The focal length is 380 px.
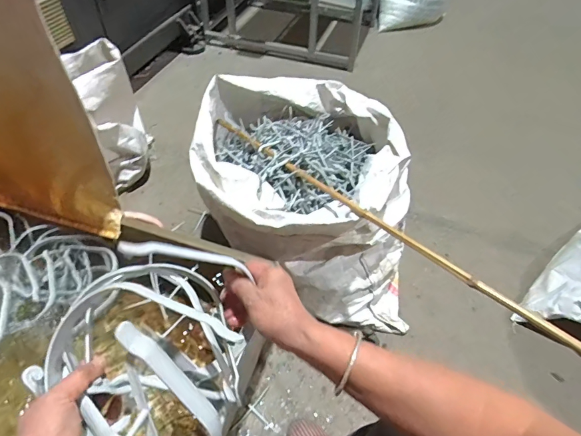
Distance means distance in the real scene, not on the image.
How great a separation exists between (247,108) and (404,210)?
515mm

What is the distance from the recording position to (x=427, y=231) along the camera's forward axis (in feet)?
4.08

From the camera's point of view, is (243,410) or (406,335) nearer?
(243,410)

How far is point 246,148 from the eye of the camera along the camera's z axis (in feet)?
3.27

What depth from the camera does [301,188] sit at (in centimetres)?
87.9

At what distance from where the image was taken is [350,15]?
1.73m

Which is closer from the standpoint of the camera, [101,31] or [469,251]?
[469,251]

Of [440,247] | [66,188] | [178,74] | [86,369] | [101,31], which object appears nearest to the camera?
[86,369]

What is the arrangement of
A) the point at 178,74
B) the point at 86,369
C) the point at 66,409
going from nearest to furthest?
the point at 66,409
the point at 86,369
the point at 178,74

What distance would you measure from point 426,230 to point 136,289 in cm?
105.7

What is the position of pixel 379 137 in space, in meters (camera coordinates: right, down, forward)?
(0.237, -0.216, 1.032)

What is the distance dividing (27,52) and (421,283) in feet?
3.37

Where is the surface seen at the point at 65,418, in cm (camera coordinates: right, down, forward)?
(-19.0, 16.9, 32.3)

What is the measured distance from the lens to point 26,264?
0.85 meters

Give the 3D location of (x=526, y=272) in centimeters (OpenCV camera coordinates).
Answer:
(70.8, 16.4, 115.0)

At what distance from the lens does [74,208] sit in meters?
0.86

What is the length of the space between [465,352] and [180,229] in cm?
88.4

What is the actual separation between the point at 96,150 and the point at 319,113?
0.59 m

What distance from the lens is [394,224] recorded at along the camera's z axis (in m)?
0.99

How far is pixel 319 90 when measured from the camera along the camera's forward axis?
108.9 cm

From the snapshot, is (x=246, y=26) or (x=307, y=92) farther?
(x=246, y=26)

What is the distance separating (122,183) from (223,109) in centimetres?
47.9

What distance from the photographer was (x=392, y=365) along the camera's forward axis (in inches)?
13.88
